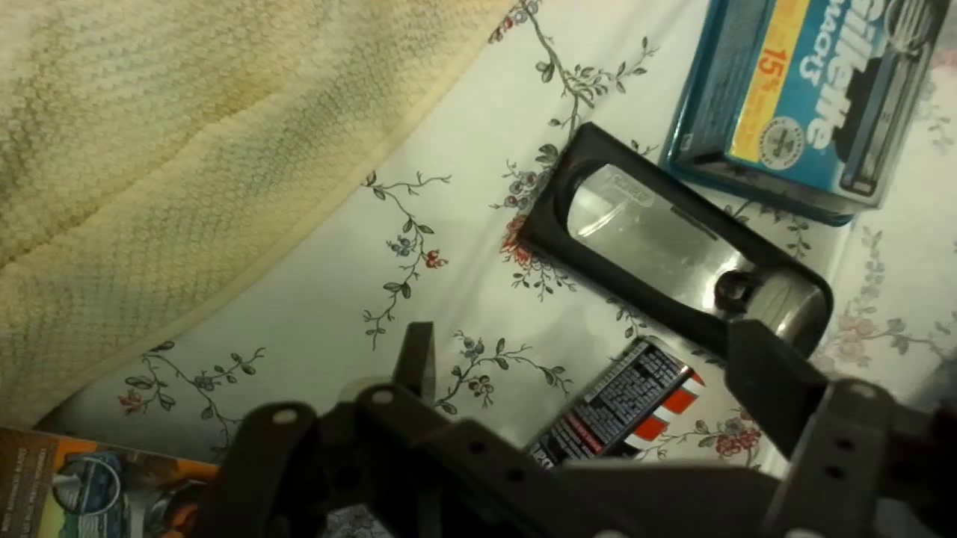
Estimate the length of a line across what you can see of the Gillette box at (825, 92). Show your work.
Actual size ≈ 9.3 cm
Edge pixels: (696, 51), (910, 120)
Size in the image = √((910 - 696)² + (120 - 51)²) = 225 px
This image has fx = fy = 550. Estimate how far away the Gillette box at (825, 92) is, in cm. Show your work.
Distance from the camera = focal length × actual size / size in the image = 550 × 9.3 / 225 = 22.7 cm
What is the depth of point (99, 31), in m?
0.166
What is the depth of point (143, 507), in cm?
21.8
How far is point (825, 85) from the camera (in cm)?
22.3
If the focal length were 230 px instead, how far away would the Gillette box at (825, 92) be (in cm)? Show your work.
Distance from the camera = focal length × actual size / size in the image = 230 × 9.3 / 225 = 9.5 cm
